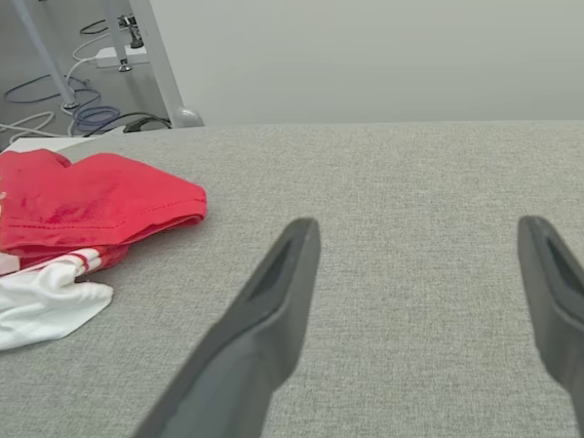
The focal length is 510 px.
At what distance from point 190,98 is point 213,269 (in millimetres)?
524

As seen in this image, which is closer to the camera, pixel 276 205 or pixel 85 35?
pixel 276 205

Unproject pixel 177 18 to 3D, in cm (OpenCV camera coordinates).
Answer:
(-15.2, -27.1, 71.0)

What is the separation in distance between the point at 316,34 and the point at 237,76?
140mm

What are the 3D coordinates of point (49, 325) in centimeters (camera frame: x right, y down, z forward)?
(-12.9, 5.8, 30.5)

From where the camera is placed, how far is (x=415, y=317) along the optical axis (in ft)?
0.87

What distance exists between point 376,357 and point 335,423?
0.124ft

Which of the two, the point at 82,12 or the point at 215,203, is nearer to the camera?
the point at 215,203

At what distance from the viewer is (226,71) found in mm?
743

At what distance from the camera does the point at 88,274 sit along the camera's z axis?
13.61 inches

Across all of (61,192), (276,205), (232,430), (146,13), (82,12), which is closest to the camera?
(232,430)

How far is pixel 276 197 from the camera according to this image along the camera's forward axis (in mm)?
373

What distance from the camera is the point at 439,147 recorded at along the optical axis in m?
0.40

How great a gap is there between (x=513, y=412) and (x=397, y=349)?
0.06 metres

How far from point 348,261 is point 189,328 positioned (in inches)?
3.79

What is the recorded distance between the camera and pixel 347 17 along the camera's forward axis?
2.088 feet

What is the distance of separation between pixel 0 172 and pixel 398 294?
26.8 cm

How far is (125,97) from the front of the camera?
1.51m

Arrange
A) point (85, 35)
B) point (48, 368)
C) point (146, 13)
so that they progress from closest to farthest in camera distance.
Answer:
1. point (48, 368)
2. point (146, 13)
3. point (85, 35)

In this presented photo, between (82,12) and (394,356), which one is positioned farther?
(82,12)

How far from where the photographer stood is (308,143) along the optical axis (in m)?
0.44

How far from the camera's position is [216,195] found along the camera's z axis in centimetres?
38.9

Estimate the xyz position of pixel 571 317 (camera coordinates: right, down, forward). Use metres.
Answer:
(0.043, 0.016, 0.071)
